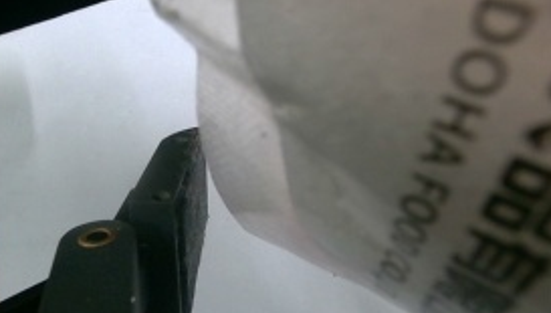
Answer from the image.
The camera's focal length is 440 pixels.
How much deeper does pixel (95, 23) sit in the image than pixel (89, 267)? (Unit: inches) A rough figure will do. Answer in a sentence.
=> Measured from the camera, pixel (95, 23) sits behind pixel (89, 267) by 11 inches.
Could you estimate how far pixel (184, 49) is from the camera? (Unit: inches) A rough figure will do. Answer in a sentence.
=> The estimated depth of pixel (184, 49) from the camera is 12 inches.
Checking: how far is pixel (1, 213) from my camera right now? (Unit: inches) A rough figure will do. Answer in a sentence.
=> The camera sees pixel (1, 213) at a depth of 9 inches.
I'd like the distance from the camera to pixel (7, 255). (Unit: inches) A rough figure will do. Answer in a sentence.
=> In camera coordinates, pixel (7, 255) has a depth of 8 inches.
Where along the depth axis is pixel (196, 303), counting from the camera? (Unit: inches) A rough figure will do. Answer in a sentence.
=> In this image, the depth of pixel (196, 303) is roughly 7 inches.
Report the depth value at pixel (67, 126). (Unit: inches) A rough figure will do. Answer in a sentence.
=> The z-distance from the camera to pixel (67, 126) is 11 inches.
